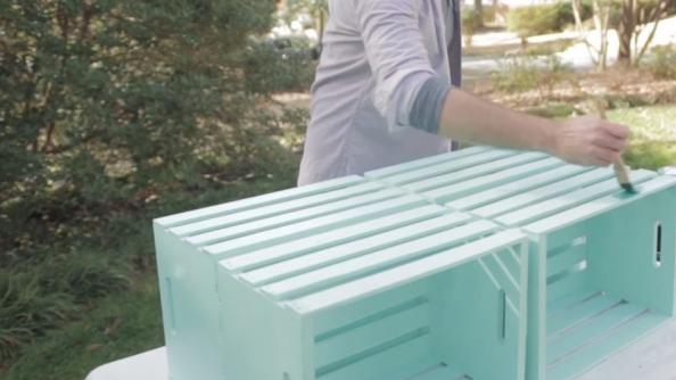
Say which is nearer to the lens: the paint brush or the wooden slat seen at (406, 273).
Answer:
the wooden slat
